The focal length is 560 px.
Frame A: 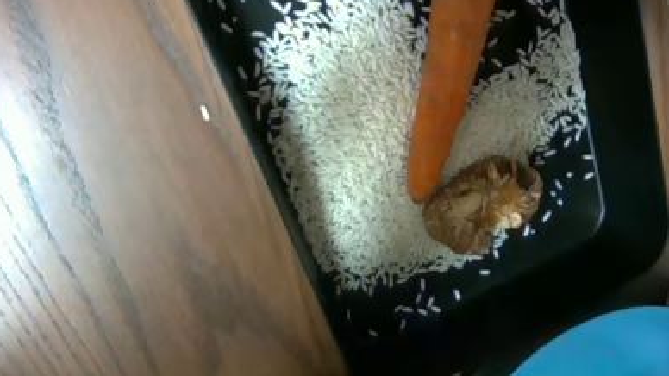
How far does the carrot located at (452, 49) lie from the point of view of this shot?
24.8 cm

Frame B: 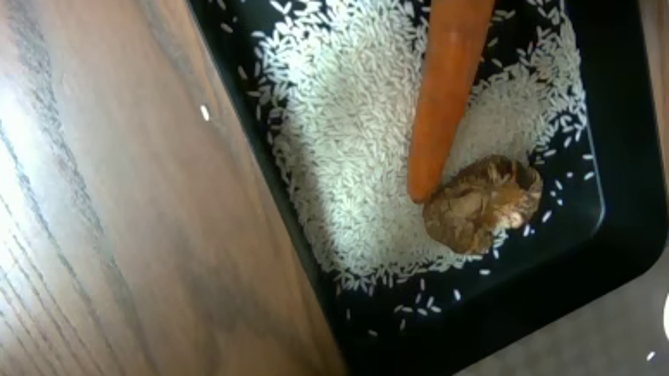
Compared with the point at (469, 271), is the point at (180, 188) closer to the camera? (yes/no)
yes

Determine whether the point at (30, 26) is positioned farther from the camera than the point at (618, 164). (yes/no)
no

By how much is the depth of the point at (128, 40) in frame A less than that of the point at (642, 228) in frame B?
5.9 cm

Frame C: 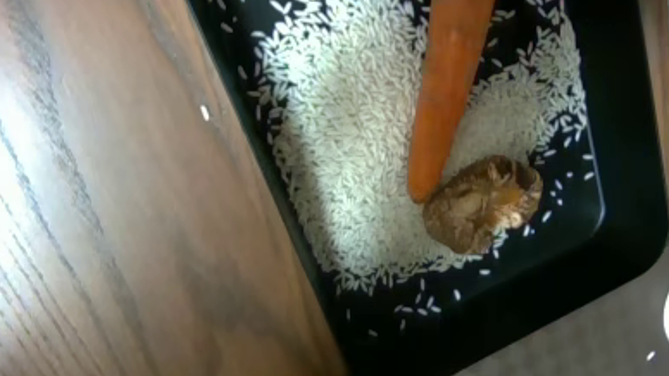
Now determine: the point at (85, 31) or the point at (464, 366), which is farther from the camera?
the point at (464, 366)

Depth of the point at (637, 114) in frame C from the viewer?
27.8 cm

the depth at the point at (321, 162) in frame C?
27.0 cm

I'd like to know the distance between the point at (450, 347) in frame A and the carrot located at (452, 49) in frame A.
15.6 cm

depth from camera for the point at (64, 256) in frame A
25.5 cm

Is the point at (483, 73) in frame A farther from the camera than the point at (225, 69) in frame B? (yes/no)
yes

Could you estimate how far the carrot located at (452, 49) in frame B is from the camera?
24.8 cm

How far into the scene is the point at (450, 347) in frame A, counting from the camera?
29.7 cm

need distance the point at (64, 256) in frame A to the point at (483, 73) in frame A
21.4 cm

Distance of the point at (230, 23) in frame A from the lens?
24.5 cm

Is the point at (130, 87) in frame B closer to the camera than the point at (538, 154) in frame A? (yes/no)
yes

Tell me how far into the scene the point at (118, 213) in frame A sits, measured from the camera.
25.6 cm

